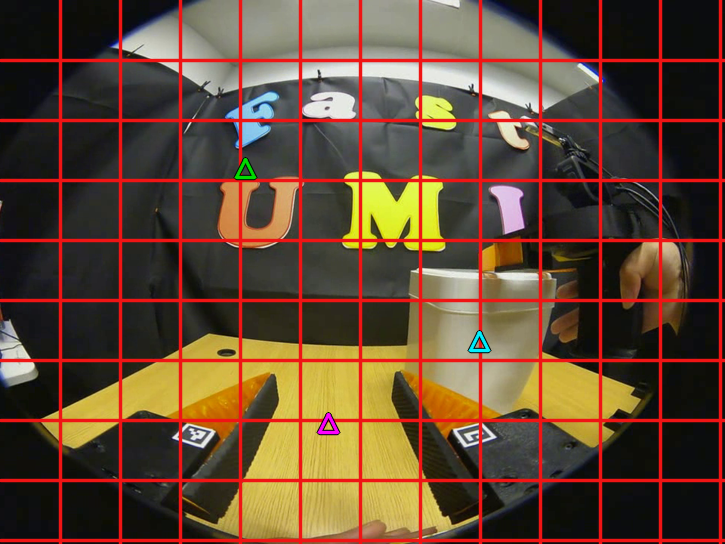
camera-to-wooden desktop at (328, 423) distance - 297 millimetres
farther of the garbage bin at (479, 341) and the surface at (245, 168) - the surface at (245, 168)
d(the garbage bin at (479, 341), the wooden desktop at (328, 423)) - 256 millimetres
